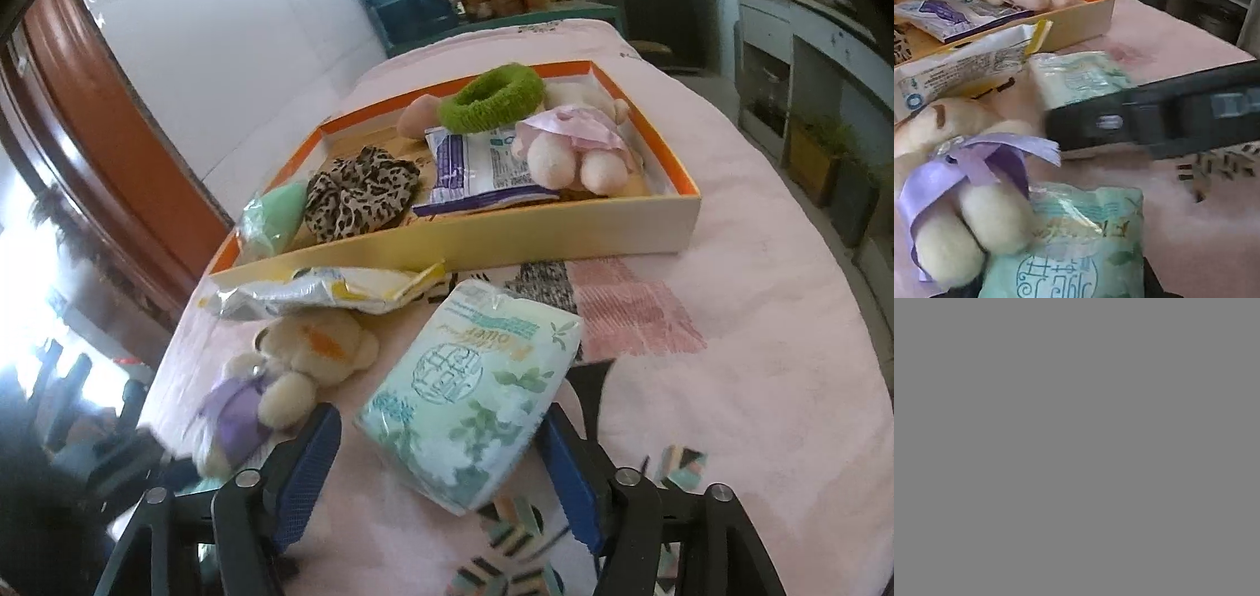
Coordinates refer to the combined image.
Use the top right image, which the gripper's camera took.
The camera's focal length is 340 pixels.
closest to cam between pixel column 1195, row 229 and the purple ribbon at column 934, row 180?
The purple ribbon at column 934, row 180.
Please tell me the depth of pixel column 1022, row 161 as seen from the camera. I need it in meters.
~0.107 m.
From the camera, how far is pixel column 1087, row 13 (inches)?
~10.0 in.
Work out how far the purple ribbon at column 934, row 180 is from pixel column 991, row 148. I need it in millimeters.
~21 mm.
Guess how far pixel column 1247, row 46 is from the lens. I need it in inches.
~43.8 in.
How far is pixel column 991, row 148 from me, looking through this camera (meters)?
~0.105 m.
